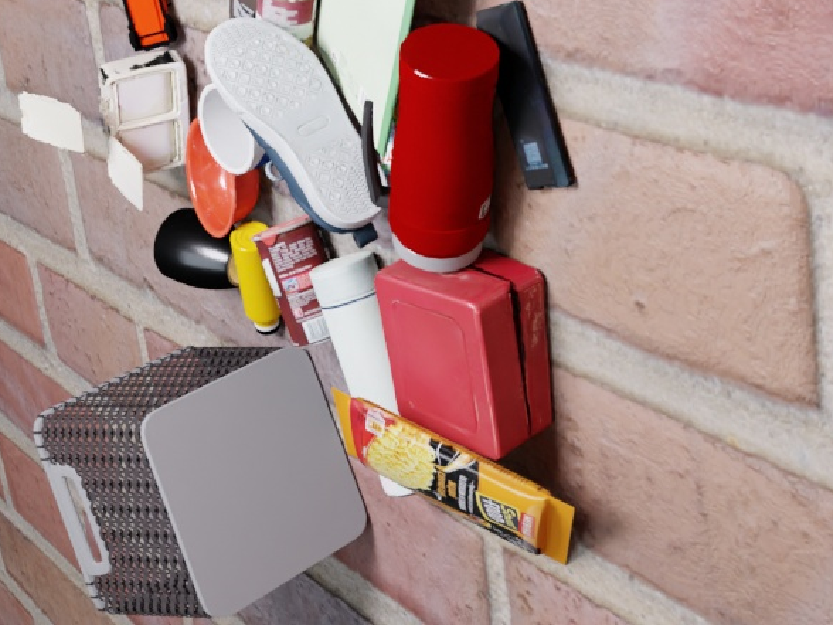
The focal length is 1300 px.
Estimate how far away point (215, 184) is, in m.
1.365
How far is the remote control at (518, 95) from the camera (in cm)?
101.4
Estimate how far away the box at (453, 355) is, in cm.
111.3
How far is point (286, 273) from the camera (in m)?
1.272
